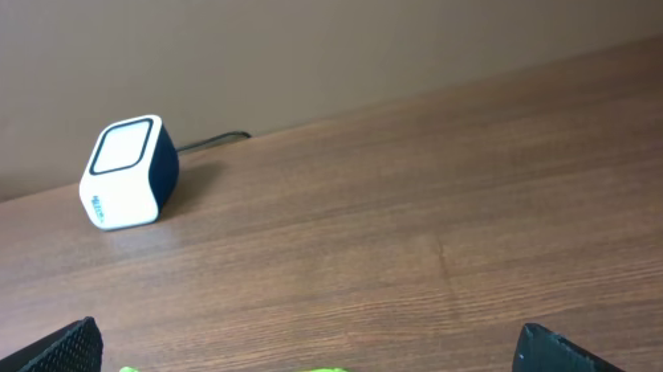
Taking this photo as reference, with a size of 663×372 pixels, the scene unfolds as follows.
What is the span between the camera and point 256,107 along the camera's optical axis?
598mm

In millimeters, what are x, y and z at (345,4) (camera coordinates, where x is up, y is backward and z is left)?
(225, -532, -17)

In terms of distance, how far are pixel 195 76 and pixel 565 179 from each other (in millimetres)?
452

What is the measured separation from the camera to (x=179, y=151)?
62.8cm

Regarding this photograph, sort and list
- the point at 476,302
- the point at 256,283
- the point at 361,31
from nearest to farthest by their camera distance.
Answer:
the point at 476,302, the point at 256,283, the point at 361,31

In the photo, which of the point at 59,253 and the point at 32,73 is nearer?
the point at 59,253

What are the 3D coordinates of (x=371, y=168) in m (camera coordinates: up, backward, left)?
(0.019, -0.467, -0.043)

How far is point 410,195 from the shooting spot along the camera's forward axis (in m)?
0.41

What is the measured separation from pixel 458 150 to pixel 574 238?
6.45 inches

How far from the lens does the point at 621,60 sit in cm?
54.3

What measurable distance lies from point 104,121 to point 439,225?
493mm

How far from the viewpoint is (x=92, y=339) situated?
0.09 m

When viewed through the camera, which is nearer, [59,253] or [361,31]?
[59,253]

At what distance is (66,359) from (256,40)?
521 mm

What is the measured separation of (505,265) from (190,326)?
0.24 meters

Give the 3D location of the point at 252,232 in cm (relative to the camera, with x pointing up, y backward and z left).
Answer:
(-4.6, -42.0, 7.8)

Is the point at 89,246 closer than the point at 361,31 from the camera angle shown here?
Yes

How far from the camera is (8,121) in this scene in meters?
0.59

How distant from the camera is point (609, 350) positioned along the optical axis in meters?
0.24

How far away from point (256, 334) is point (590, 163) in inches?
12.54

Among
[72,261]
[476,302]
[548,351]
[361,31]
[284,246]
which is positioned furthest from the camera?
[361,31]

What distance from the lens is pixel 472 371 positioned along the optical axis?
251 millimetres

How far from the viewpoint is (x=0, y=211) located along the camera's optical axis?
0.62m
